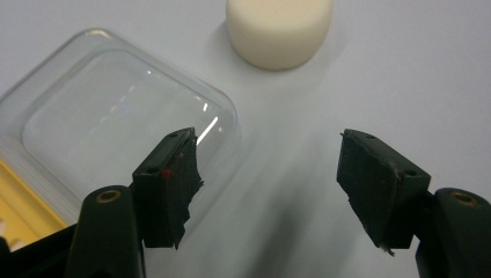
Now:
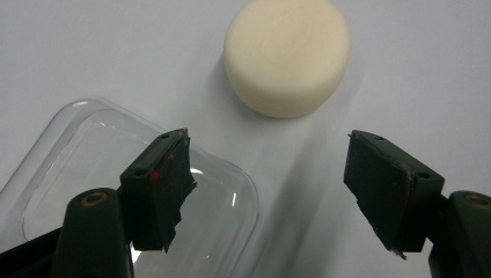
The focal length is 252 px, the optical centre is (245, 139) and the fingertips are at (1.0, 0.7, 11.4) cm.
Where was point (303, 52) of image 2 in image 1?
[294, 2]
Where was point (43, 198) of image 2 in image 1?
[46, 114]
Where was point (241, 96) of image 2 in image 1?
[237, 46]
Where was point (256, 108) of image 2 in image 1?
[250, 58]
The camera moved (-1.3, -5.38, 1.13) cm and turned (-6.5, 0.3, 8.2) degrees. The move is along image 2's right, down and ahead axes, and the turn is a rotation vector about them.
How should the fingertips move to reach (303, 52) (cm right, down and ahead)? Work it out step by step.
Same point in image 1: (294, 2)
Lens distortion: small
Corrected for the turn = (294, 2) rotated by (6.5, -0.3, -8.2) degrees = (273, -44)
Disparity in y = -44 - 52 = -96 px
Pixels from centre = -44 - 139 = -183 px
Depth = (focal length * move down - pixels from centre * move ahead) / disparity = (252 * (-5.38) - (-183) * 1.13) / (-96) = (-1355.76 - (-206.79)) / (-96) = -1148.97 / (-96) = 12.0 cm
Right of the camera = (x - centre x) * depth / focal length = (303 - 245) * 12.0 / 252 = 2.8 cm
Down from the camera = (y - centre y) * depth / focal length = (52 - 139) * 12.0 / 252 = -4.1 cm
From the fingertips = (right, down, depth) - fingertips = (2.8, -4.1, 12.0) - (1.0, 0.7, 11.4) = (1.8, -4.8, 0.6) cm
Would closing now pinch that exact spot? no
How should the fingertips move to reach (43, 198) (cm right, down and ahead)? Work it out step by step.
Same point in image 1: (46, 114)
Lens distortion: small
Corrected for the turn = (46, 114) rotated by (6.5, -0.3, -8.2) degrees = (38, 114)
Disparity in y = 114 - 198 = -84 px
Pixels from centre = 114 - 139 = -25 px
Depth = (focal length * move down - pixels from centre * move ahead) / disparity = (252 * (-5.38) - (-25) * 1.13) / (-84) = (-1355.76 - (-28.25)) / (-84) = -1327.51 / (-84) = 15.8 cm
Right of the camera ~ -12.8 cm
Down from the camera ~ 3.8 cm
From the fingertips = (right, down, depth) - fingertips = (-12.8, 3.8, 15.8) - (1.0, 0.7, 11.4) = (-13.8, 3.1, 4.4) cm
Would closing now pinch that exact spot? no
